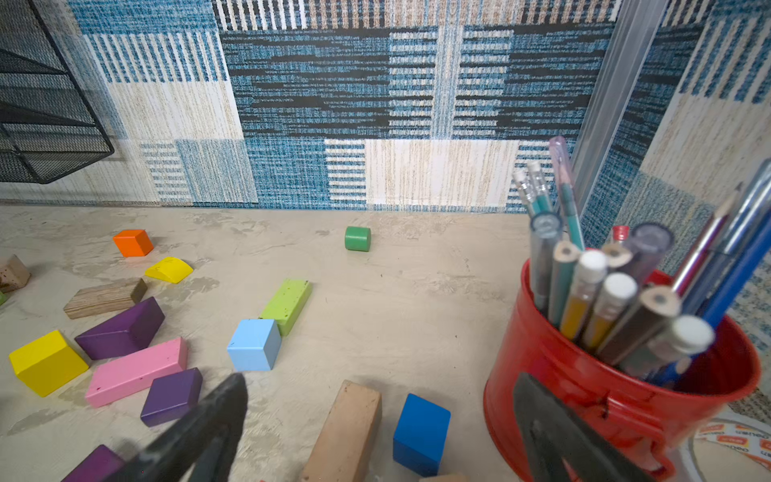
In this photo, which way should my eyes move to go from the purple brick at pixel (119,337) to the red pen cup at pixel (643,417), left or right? right
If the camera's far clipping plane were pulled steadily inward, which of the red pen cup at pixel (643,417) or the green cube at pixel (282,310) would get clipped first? the green cube
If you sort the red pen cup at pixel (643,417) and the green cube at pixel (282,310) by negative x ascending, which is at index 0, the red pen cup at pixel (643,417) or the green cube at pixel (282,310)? the red pen cup
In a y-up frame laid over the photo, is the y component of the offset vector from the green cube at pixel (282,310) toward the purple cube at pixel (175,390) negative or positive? negative
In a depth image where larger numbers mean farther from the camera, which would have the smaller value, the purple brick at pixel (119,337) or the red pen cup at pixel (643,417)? the red pen cup
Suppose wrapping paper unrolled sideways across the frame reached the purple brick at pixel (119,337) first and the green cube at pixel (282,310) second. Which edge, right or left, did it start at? left
